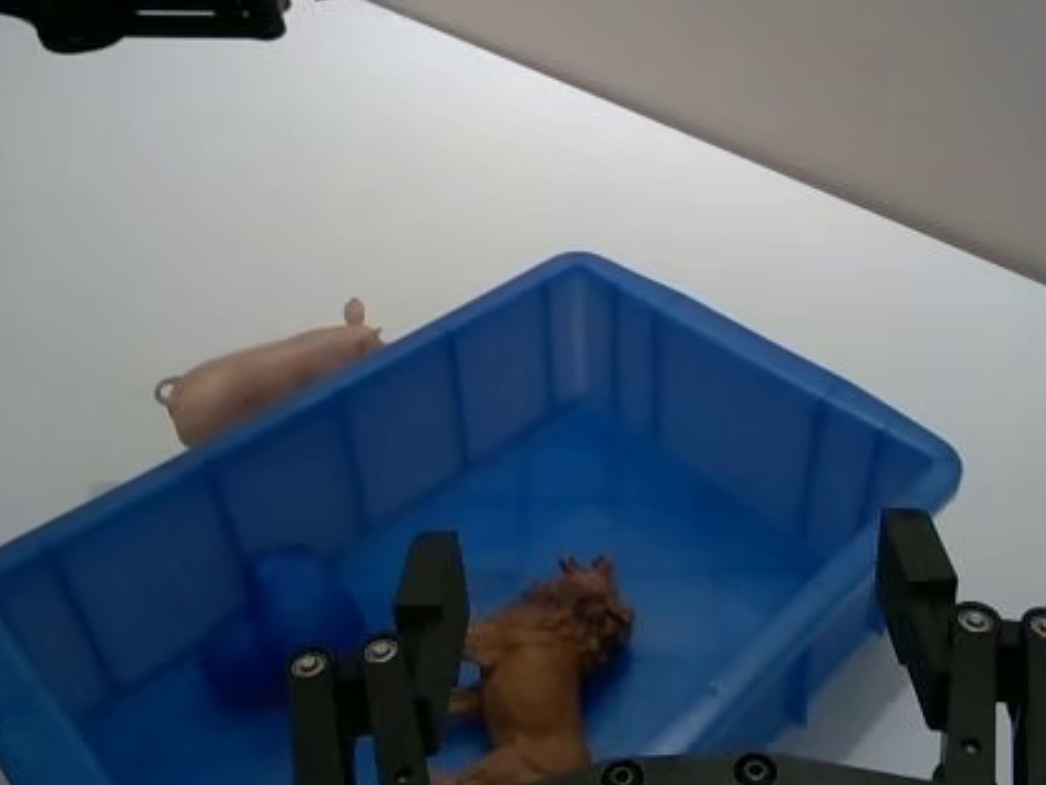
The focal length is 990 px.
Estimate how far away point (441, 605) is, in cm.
15.7
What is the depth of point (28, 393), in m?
0.439
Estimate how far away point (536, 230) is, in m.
0.561
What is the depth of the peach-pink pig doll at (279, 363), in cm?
37.2
